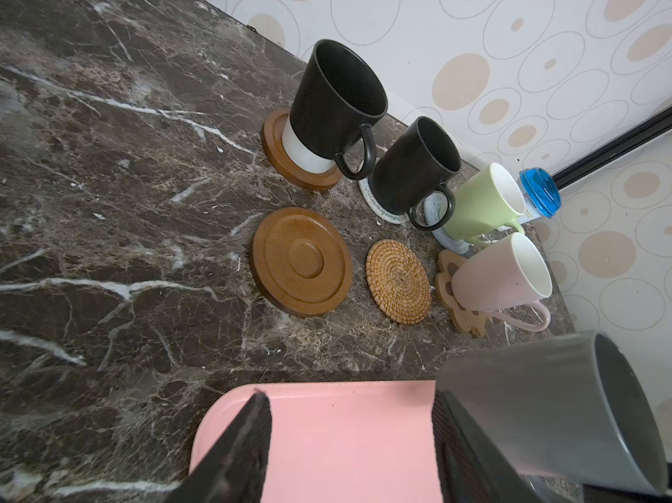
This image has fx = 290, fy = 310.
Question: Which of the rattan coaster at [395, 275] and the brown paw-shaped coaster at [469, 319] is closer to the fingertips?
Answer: rattan coaster

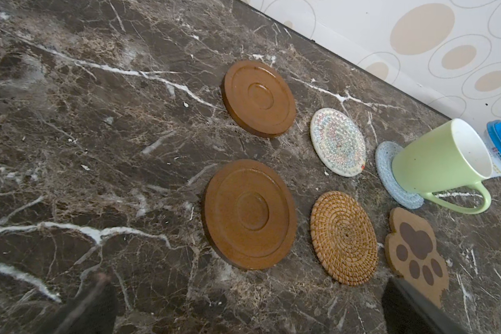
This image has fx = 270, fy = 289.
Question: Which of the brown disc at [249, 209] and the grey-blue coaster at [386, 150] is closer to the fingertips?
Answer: brown disc

